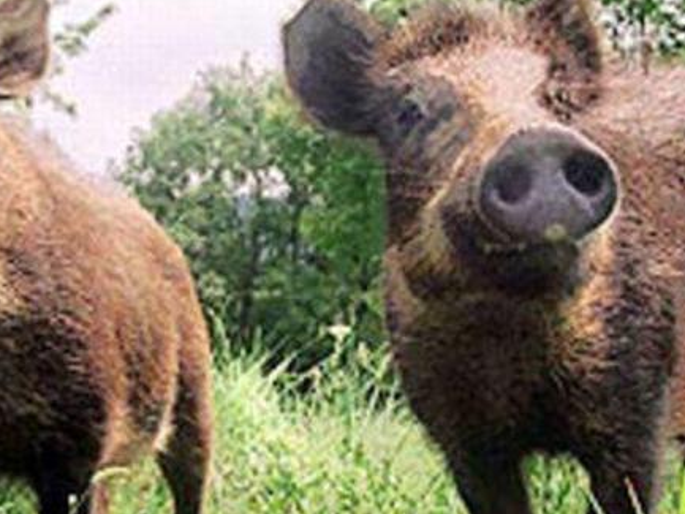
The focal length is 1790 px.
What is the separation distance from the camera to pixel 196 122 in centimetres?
4283

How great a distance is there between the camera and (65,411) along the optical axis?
4927 millimetres

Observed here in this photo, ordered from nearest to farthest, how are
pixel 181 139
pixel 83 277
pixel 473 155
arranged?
pixel 473 155, pixel 83 277, pixel 181 139

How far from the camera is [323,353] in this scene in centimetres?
2641

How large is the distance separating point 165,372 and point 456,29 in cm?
202

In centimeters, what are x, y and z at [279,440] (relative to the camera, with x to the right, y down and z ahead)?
(-26, 76, 738)

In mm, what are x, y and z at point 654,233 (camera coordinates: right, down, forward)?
(746, -56, 4306)

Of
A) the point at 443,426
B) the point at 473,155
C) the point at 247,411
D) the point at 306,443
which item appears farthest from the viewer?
the point at 247,411

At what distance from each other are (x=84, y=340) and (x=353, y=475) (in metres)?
1.28

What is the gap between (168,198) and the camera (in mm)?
40795

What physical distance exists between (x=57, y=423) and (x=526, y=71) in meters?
1.71

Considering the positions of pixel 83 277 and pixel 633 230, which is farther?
pixel 83 277

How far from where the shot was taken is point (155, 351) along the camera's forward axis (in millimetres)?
5899

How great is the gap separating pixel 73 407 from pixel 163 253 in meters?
2.13

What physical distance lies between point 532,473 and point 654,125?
1632 mm

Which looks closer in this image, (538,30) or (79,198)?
(538,30)

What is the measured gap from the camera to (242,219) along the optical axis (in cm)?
3916

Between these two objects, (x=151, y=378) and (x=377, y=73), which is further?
(x=151, y=378)

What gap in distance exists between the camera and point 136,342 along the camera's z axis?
5.62 m

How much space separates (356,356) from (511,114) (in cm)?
479

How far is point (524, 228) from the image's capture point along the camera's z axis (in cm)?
318

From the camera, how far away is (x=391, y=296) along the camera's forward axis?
4307mm

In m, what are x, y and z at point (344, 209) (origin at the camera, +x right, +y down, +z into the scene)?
(0.02, -0.63, 23.93)
